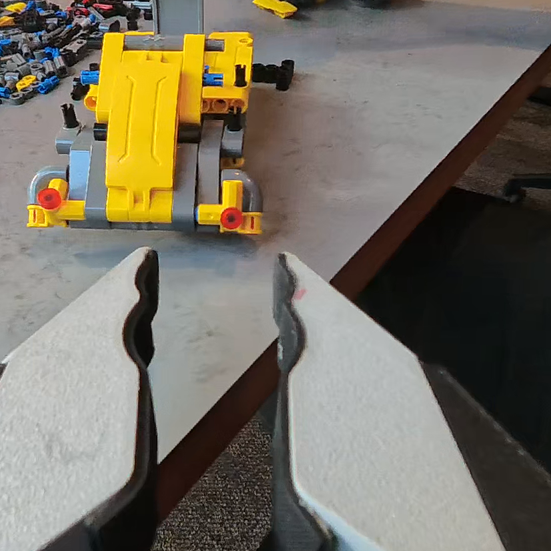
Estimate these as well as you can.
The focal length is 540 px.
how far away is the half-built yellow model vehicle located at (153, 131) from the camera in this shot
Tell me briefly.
About 19.2 cm from the camera.
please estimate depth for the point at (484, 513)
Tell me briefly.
Maybe 7.1 cm.
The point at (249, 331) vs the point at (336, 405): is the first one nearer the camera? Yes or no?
no
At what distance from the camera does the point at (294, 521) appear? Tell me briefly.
The camera is 7.0 cm from the point at (294, 521).
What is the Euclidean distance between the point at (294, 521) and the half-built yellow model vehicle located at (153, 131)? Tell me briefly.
Roughly 15.5 cm in a straight line.
